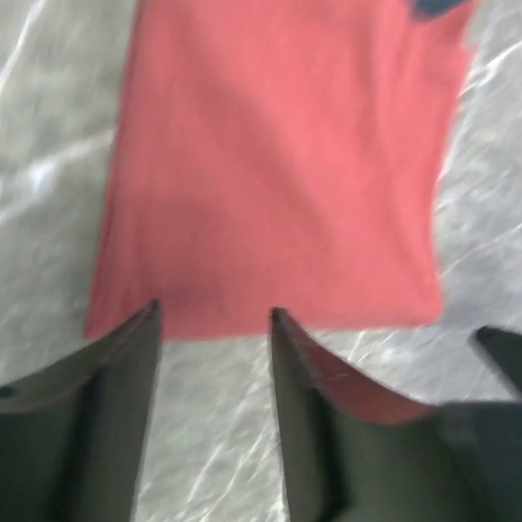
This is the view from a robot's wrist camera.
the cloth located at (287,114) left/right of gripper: right
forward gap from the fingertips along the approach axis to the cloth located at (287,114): 13.9cm
